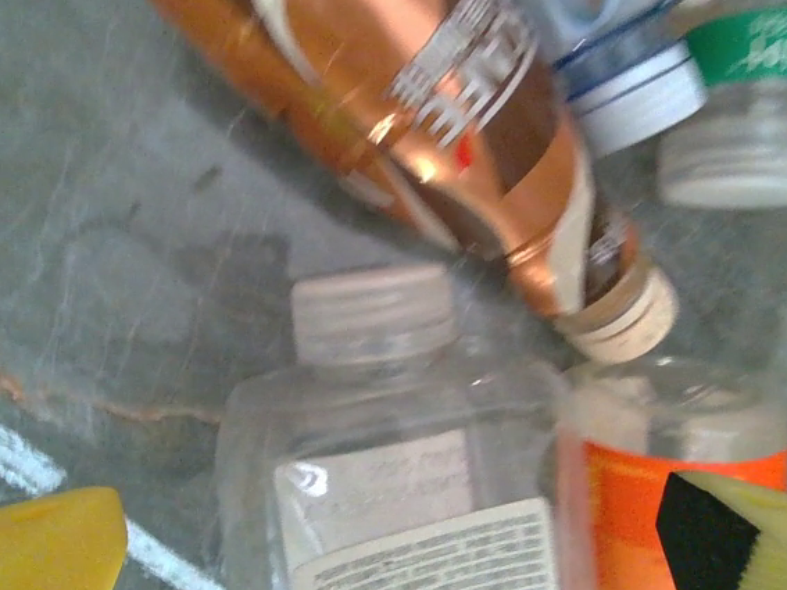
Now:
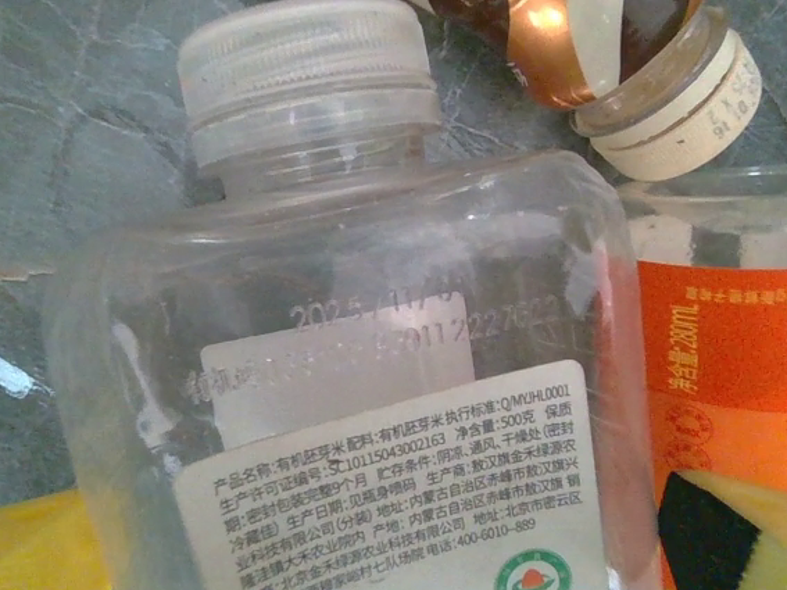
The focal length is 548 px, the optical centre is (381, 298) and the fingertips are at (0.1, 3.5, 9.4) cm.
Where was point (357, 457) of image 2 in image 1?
[402, 560]
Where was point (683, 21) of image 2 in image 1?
[621, 274]
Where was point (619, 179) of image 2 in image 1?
[583, 361]
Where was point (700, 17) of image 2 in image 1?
[633, 268]
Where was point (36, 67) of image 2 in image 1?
[188, 275]
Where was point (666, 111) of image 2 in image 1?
[614, 325]
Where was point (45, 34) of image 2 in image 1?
[196, 253]
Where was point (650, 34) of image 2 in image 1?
[599, 285]
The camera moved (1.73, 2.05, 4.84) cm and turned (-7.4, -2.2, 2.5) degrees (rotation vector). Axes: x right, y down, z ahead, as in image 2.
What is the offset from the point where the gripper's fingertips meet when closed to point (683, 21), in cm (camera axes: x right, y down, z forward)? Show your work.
In image 1: (621, 274)
Lens distortion: small
With the camera's turn undone = (621, 274) rotated by (7.4, 2.2, -2.5) degrees = (648, 190)
Parallax in y = 190 − 21 = 169 px
Pixels from centre = 190 − 298 = -108 px
Depth = (focal length × move down − pixels from centre × move ahead) ÷ parallax = (548 × 2.05 − (-108) × 4.84) ÷ 169 = (1123.4 − (-522.72)) ÷ 169 = 1646.12 ÷ 169 = 9.7 cm
Right of the camera = (x − centre x) × depth ÷ focal length = (683 − 381) × 9.7 ÷ 548 = 5.3 cm
Down from the camera = (y − centre y) × depth ÷ focal length = (21 − 298) × 9.7 ÷ 548 = -4.9 cm
From the fingertips = (right, down, depth) − fingertips = (5.3, -4.9, 9.7) − (0.1, 3.5, 9.4) = (5.2, -8.4, 0.3) cm
Would the fingertips close on that exact spot? no
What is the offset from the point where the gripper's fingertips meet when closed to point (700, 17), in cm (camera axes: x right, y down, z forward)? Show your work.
In image 1: (633, 268)
Lens distortion: small
With the camera's turn undone = (633, 268) rotated by (7.4, 2.2, -2.5) degrees = (660, 183)
Parallax in y = 183 − 17 = 166 px
Pixels from centre = 183 − 298 = -115 px
Depth = (focal length × move down − pixels from centre × move ahead) ÷ parallax = (548 × 2.05 − (-115) × 4.84) ÷ 166 = (1123.4 − (-556.6)) ÷ 166 = 1680 ÷ 166 = 10.1 cm
Right of the camera = (x − centre x) × depth ÷ focal length = (700 − 381) × 10.1 ÷ 548 = 5.9 cm
Down from the camera = (y − centre y) × depth ÷ focal length = (17 − 298) × 10.1 ÷ 548 = -5.2 cm
From the fingertips = (right, down, depth) − fingertips = (5.9, -5.2, 10.1) − (0.1, 3.5, 9.4) = (5.8, -8.7, 0.7) cm
Would the fingertips close on that exact spot? no
